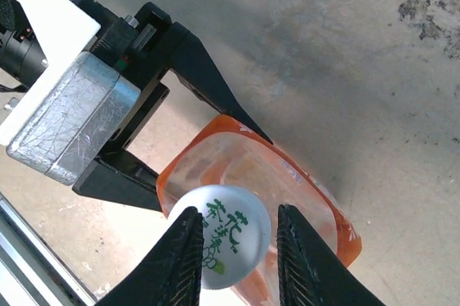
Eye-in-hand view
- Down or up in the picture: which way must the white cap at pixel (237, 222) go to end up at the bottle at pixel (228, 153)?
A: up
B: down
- A
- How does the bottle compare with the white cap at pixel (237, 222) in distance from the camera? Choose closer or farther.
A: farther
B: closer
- A
